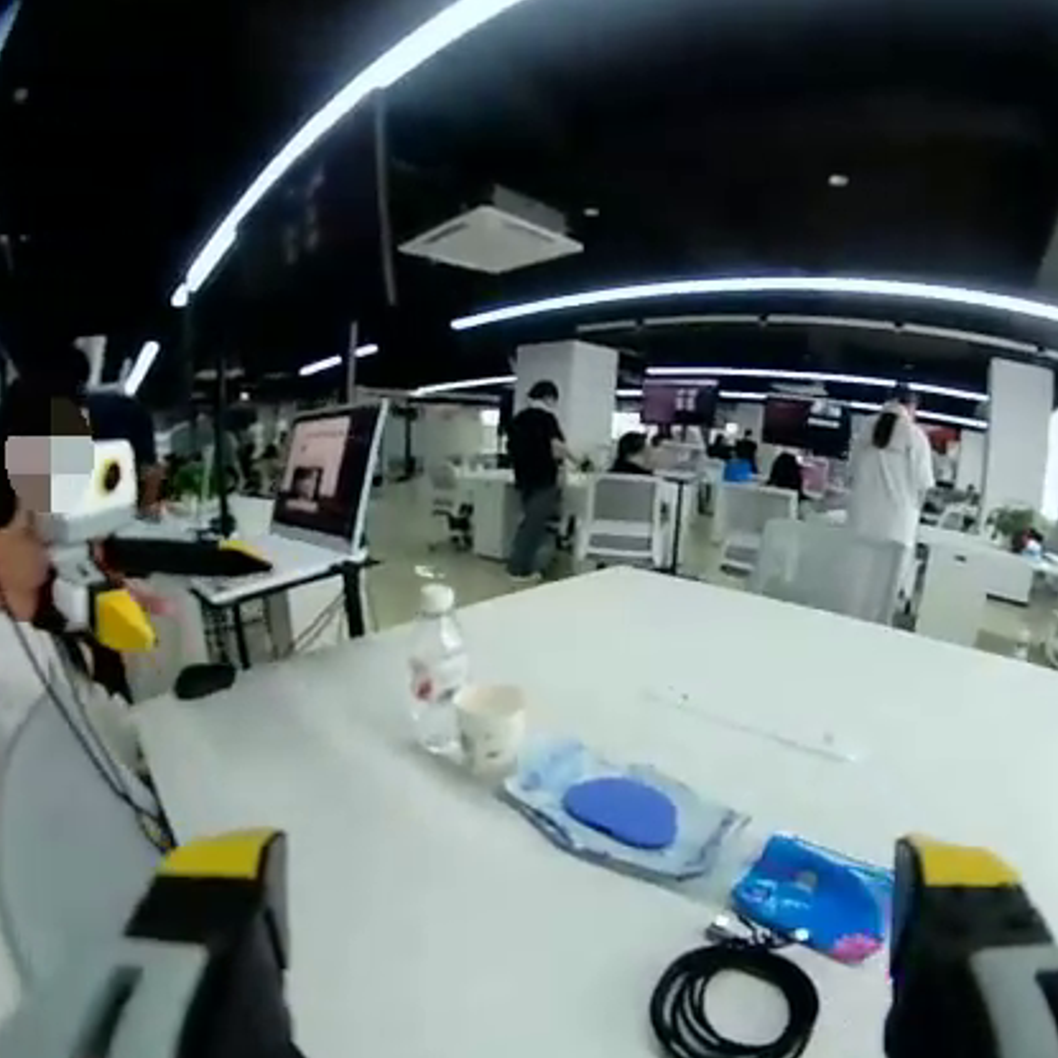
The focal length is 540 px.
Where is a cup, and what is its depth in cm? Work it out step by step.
Position in the image: (488, 710)
Edge pixels: (489, 684), (489, 776)
Size in pixels = 776 - 684 = 92 px
True size: about 9.1 cm
Distance = focal length * true size / size in pixels = 540 * 9.1 / 92 = 53.4 cm
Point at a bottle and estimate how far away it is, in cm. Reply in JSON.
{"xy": [437, 646], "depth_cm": 51.0}
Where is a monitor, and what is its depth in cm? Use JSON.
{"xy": [335, 442], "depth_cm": 81.1}
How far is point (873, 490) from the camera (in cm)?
229.9
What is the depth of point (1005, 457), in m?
3.93
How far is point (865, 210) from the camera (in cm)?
213.9
